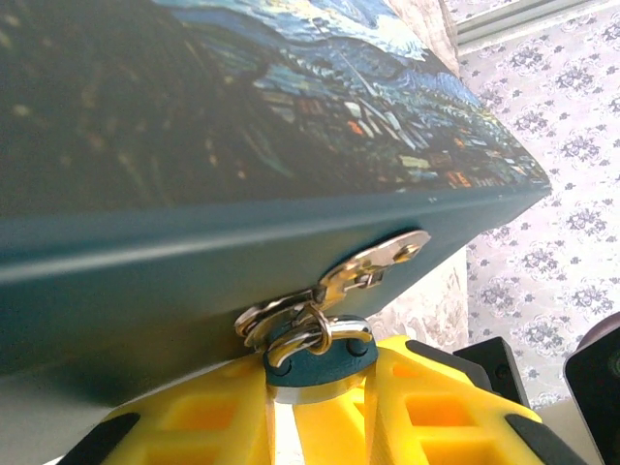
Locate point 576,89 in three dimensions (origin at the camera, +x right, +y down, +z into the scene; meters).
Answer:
(0.424, -0.225, 0.592)

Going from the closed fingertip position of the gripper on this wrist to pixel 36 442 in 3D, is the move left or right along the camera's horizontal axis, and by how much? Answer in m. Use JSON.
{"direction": "left", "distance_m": 0.054}

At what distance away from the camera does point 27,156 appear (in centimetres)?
3.6

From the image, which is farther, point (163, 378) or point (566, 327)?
point (566, 327)

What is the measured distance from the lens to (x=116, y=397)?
7.0cm

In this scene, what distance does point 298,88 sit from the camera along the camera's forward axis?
0.067 meters

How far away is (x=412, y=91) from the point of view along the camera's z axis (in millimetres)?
95

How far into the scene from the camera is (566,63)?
0.607 m

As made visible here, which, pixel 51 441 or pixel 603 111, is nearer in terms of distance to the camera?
pixel 51 441

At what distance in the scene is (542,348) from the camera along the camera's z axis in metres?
0.552

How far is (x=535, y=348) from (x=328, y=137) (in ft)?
2.048

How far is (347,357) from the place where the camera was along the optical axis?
8.0cm

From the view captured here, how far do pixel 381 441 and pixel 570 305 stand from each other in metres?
0.607

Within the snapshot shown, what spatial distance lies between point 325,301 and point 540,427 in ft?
0.131

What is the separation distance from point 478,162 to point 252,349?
0.070m

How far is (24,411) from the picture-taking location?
56 millimetres

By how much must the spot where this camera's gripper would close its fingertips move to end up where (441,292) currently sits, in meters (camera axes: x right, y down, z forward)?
(0.171, 0.043, 0.399)

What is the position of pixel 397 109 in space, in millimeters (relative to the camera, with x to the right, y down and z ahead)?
(20, -27, 84)

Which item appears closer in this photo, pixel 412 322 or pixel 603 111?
pixel 412 322

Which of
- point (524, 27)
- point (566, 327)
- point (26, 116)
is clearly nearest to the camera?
point (26, 116)

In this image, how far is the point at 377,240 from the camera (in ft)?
0.217

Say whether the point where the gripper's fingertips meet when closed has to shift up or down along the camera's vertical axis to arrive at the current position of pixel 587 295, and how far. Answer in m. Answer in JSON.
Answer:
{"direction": "down", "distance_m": 0.055}

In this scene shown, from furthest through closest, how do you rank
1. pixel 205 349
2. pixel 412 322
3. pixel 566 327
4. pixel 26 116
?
pixel 566 327 → pixel 412 322 → pixel 205 349 → pixel 26 116

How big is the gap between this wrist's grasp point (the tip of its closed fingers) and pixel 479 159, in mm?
66

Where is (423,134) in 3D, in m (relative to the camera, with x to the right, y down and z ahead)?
(0.026, -0.022, 0.085)

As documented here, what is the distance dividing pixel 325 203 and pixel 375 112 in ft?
0.110
